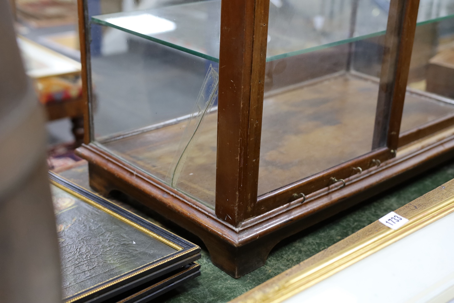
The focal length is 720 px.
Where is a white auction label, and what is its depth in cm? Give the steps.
Position in the image: (393, 220)
Edge pixels: (378, 219), (407, 221)
Size in the image = sqrt((407 - 378)**2 + (221 - 219)**2) = 29 px
Physical size ~ 4.2 cm
Depth = focal length * physical size / size in the image = 720 * 4.2 / 29 = 104.3 cm
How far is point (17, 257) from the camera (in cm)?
75.4
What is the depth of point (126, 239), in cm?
104.4
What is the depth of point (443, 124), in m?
1.23
